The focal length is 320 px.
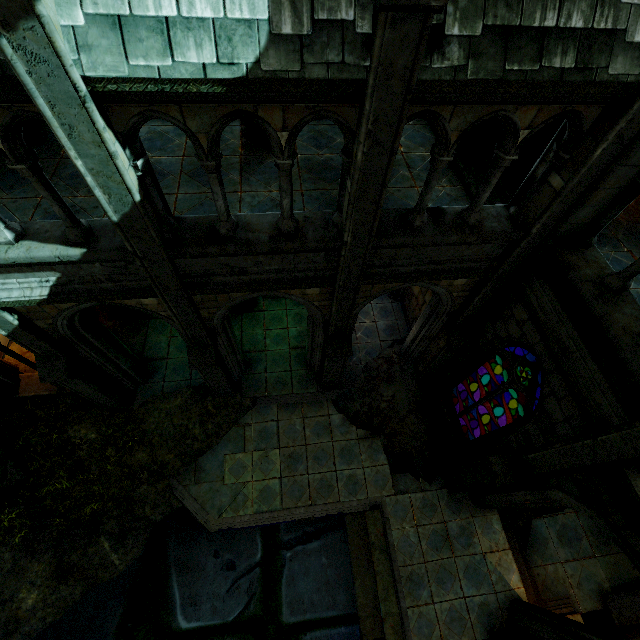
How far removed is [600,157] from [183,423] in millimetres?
10635

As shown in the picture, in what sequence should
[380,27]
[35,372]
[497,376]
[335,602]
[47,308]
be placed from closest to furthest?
[380,27]
[47,308]
[335,602]
[35,372]
[497,376]

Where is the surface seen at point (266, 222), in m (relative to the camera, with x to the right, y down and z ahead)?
(-0.89, -1.63, 5.34)

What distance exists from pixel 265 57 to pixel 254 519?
9.66 m

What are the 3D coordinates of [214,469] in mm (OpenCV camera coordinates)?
(-2998, 4248, 9094)

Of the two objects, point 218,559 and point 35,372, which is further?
point 35,372

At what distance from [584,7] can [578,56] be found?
41 cm

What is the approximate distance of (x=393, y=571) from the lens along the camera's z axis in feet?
26.7

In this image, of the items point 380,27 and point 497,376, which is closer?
point 380,27

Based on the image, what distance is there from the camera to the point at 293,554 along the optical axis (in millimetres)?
8445

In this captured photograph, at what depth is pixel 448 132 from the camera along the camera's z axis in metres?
4.11

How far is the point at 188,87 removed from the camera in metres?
3.17

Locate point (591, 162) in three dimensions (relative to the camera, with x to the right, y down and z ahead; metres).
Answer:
(3.67, -2.13, 4.32)

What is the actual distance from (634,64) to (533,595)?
11087 millimetres

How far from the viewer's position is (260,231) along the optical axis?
522cm

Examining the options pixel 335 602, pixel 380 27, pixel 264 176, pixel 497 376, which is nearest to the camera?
pixel 380 27

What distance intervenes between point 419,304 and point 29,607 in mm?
12949

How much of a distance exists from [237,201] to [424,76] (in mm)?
4690

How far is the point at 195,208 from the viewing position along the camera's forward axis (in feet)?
22.3

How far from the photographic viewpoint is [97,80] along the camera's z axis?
3035 mm

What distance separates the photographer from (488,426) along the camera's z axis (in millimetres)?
10562

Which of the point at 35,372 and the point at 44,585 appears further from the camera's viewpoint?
the point at 35,372

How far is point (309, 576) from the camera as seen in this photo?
27.0ft
